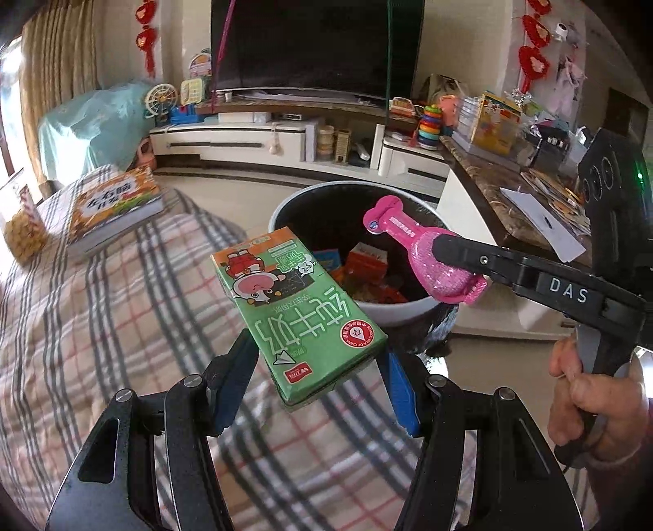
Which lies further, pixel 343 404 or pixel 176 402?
pixel 343 404

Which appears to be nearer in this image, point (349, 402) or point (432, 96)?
point (349, 402)

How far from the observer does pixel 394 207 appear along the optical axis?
184 mm

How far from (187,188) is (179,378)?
142.5 cm

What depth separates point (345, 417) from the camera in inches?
5.64

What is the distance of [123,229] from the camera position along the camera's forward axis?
25.4cm

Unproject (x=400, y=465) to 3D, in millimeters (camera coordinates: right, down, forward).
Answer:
(55, 126, 118)

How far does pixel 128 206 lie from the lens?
0.866 feet

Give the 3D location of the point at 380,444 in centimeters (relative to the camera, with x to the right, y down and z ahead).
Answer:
(4.3, 11.3, 13.0)

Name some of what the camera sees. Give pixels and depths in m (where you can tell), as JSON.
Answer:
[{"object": "TV cabinet", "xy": [244, 138], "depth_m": 1.239}, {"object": "round white-rimmed trash bin", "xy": [286, 204], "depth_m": 0.270}, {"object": "green milk carton", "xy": [302, 311], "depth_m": 0.101}, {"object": "snack jar", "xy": [22, 229]}, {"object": "plaid cloth", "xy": [102, 326], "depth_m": 0.167}, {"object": "marble-topped counter", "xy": [489, 187], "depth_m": 0.504}]

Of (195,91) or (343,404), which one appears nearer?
(343,404)

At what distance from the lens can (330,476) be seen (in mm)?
116

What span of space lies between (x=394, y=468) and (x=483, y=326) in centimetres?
68.9

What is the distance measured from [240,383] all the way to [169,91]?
1.946 m

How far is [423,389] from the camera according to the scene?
70 mm

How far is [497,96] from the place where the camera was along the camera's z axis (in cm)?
51.1

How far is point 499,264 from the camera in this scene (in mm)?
101

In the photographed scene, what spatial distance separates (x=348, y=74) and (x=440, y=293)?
4.436 feet
